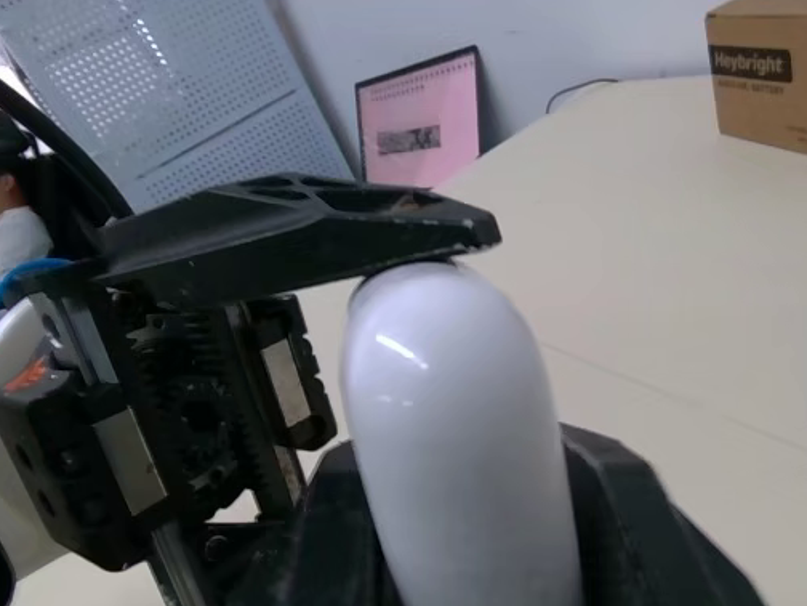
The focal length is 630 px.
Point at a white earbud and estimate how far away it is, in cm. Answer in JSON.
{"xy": [447, 398], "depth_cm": 6.0}
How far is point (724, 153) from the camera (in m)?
0.49
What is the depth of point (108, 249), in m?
0.11
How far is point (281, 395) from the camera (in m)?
0.13
